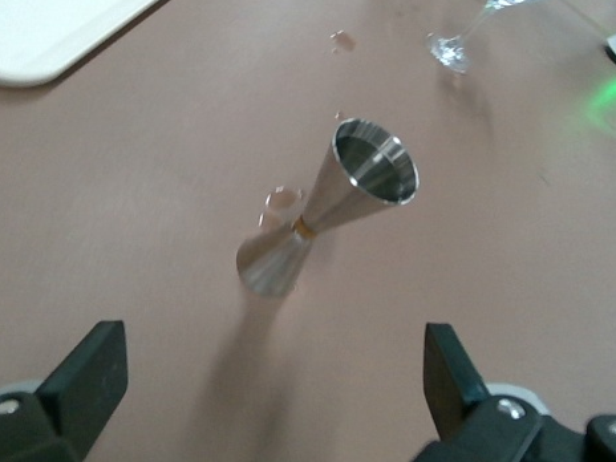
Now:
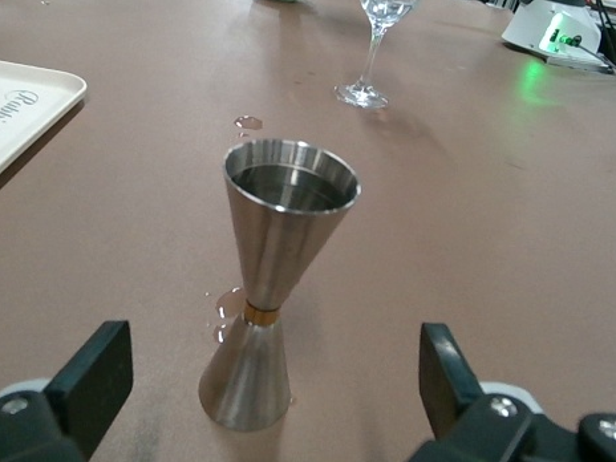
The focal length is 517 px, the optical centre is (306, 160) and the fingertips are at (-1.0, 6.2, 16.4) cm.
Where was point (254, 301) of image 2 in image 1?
[305, 220]
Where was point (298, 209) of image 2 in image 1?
[365, 186]
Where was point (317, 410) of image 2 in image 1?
[310, 301]
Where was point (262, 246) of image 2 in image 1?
[334, 200]
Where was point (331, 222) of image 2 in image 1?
[384, 207]
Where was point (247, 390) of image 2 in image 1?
[270, 270]
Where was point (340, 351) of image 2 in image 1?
[340, 269]
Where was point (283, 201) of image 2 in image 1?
[359, 171]
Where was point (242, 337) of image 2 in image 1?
[285, 237]
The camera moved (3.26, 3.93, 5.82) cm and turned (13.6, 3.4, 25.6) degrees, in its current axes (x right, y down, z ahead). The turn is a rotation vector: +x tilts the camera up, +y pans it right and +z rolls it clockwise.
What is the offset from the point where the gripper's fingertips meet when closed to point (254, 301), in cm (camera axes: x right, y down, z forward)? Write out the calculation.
Match in image 1: (305, 220)
Lens distortion: small
Without the rotation = (305, 220) rotated by (-13.6, -3.4, -25.6) degrees = (330, 347)
Disparity in x = 330 − 254 = 76 px
Pixels from centre = 330 − 306 = 24 px
Depth = (focal length × move right − pixels from centre × move ahead) / disparity = (517 × 3.26 − 24 × 5.82) / 76 = (1685.42 − 139.68) / 76 = 1545.74 / 76 = 20.3 cm
Right of the camera = (x − centre x) × depth / focal length = (254 − 306) × 20.3 / 517 = -2.0 cm
Down from the camera = (y − centre y) × depth / focal length = (301 − 160) × 20.3 / 517 = 5.5 cm
Offset = (right, down, depth) − fingertips = (-2.0, 5.5, 20.3) − (-1.0, 6.2, 16.4) = (-1.0, -0.7, 3.9) cm
Is that point where the fingertips would close? no
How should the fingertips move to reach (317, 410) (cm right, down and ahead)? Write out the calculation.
Match in image 1: (310, 301)
Lens distortion: small
Without the rotation = (310, 301) rotated by (-13.6, -3.4, -25.6) degrees = (374, 429)
Disparity in x = 374 − 317 = 57 px
Pixels from centre = 374 − 306 = 68 px
Depth = (focal length × move right − pixels from centre × move ahead) / disparity = (517 × 3.26 − 68 × 5.82) / 57 = (1685.42 − 395.76) / 57 = 1289.66 / 57 = 22.6 cm
Right of the camera ≈ 0.5 cm
Down from the camera ≈ 11.1 cm
Offset = (right, down, depth) − fingertips = (0.5, 11.1, 22.6) − (-1.0, 6.2, 16.4) = (1.5, 4.9, 6.2) cm
Is that point where the fingertips would close? no
